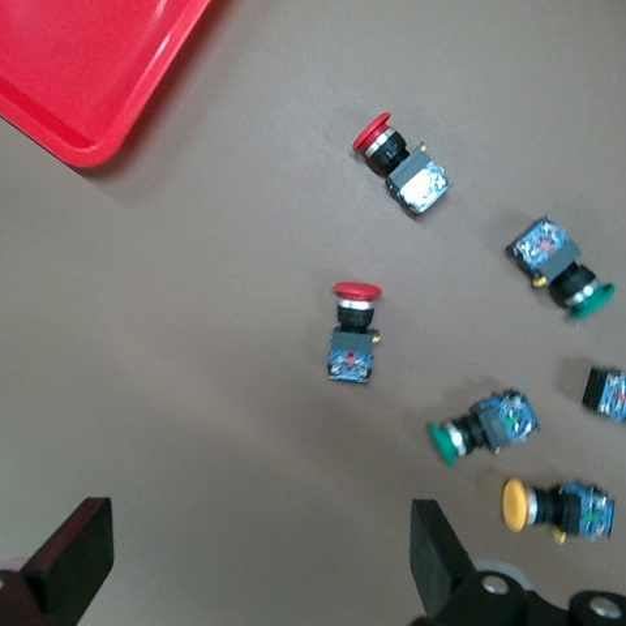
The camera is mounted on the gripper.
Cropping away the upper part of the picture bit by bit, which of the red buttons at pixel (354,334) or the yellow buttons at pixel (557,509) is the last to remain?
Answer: The yellow buttons
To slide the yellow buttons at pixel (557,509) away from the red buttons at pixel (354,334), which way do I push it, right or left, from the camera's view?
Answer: Right
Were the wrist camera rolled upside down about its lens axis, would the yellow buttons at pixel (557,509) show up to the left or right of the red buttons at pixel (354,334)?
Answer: Left
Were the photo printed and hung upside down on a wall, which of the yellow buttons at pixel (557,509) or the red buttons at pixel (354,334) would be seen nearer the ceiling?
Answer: The yellow buttons
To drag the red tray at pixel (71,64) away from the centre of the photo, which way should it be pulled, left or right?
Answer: Left
